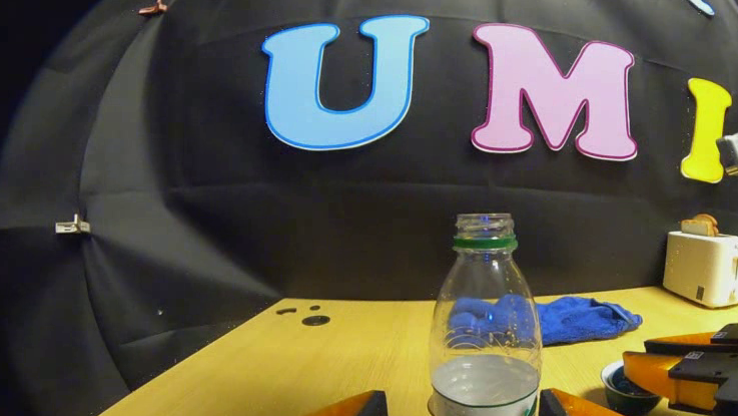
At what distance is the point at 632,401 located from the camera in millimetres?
156

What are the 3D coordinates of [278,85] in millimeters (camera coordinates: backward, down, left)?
(-594, -280, 197)

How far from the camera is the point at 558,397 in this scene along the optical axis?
0.332 ft

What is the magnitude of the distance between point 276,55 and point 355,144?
11.83 inches

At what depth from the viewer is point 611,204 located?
51.5 cm

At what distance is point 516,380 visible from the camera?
4.62 inches

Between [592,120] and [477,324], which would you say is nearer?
[477,324]

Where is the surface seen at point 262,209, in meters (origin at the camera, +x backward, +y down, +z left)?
(-0.641, -0.003, 0.222)

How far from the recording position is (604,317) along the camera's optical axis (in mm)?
370

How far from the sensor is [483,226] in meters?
0.143

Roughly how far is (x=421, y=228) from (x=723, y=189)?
78.5cm

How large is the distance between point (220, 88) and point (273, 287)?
1.689ft

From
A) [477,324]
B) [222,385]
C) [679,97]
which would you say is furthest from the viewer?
[679,97]

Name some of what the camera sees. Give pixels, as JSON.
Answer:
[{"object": "clear water bottle", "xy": [486, 382]}, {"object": "teacup", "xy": [623, 384]}]

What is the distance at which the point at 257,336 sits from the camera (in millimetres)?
511

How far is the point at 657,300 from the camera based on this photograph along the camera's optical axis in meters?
0.447
